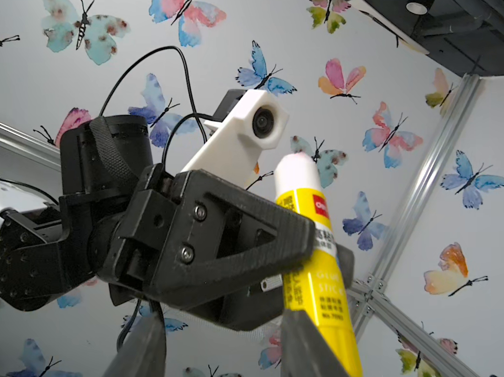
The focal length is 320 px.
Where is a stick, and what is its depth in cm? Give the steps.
Pixel: (332, 298)
Edges: (282, 277), (338, 266)
Size in pixels = √((338 - 282)² + (277 - 266)²) = 57 px
Real size ≈ 2.2 cm
Distance = focal length · real size / size in pixels = 320 · 2.2 / 57 = 12.4 cm
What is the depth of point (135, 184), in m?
0.235
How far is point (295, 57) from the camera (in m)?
0.718
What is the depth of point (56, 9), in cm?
56.8
